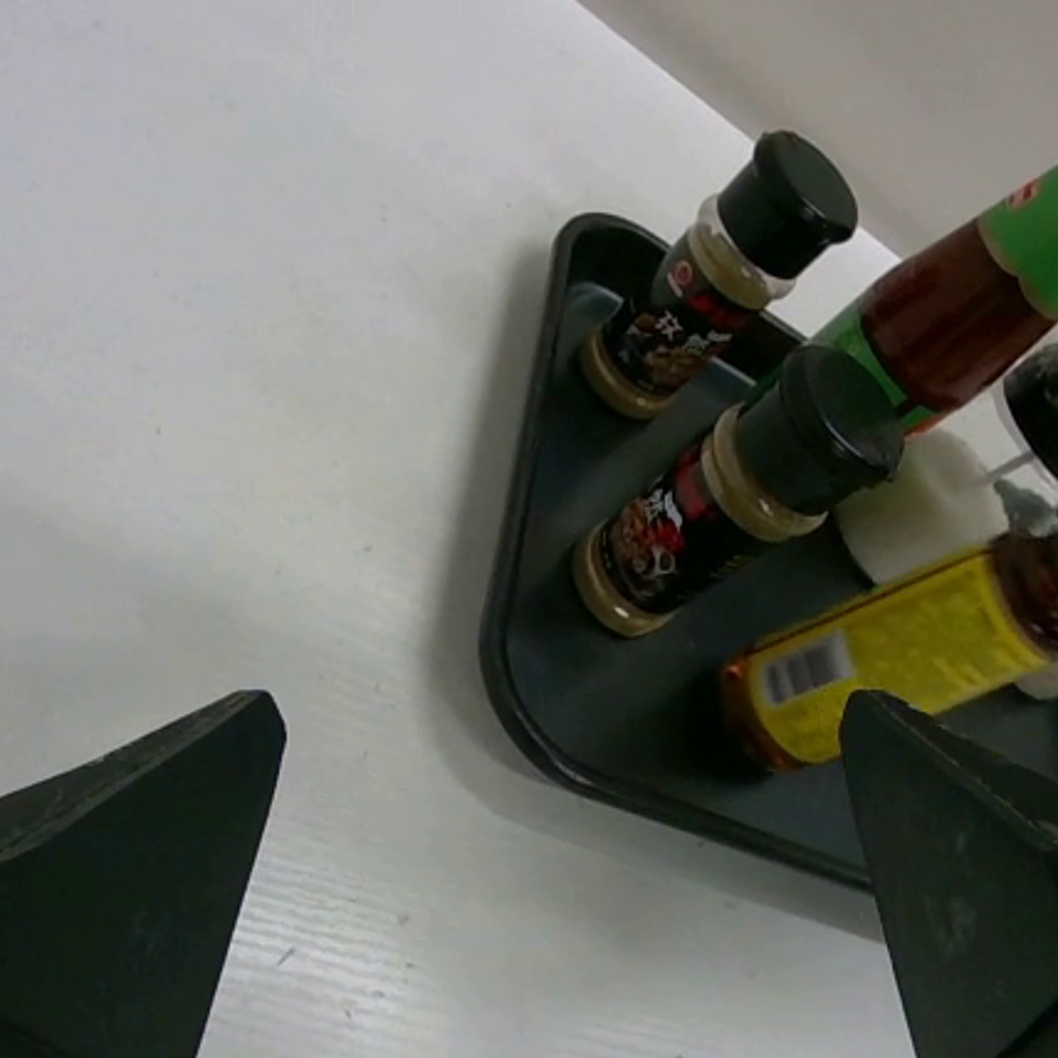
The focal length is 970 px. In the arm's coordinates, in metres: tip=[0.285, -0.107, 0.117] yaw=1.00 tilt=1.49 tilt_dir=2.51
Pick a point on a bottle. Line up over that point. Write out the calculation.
Bottle: pixel (757, 233)
Spot straight below the gripper: (302, 887)
Gap right in the picture ≈ 0.075 m
Gap up in the picture ≈ 0.191 m
Picture right, in the arm's axes = (cos(yaw), sin(yaw)) = (cos(1.00), sin(1.00)) = (0.540, 0.841)
Picture up, in the arm's axes = (-sin(yaw), cos(yaw)) = (-0.841, 0.540)
Move = gap right × picture right + gap up × picture up = 0.075 × (0.540, 0.841) + 0.191 × (-0.841, 0.540) = (-0.120, 0.166) m
Goal = tip + move = (0.285, -0.107) + (-0.120, 0.166) = (0.165, 0.059) m
Length of the move = √((-0.120)² + 0.166²) = 0.205 m
Already lined up (within 0.02 m)? 0.205 ≥ 0.02, so no
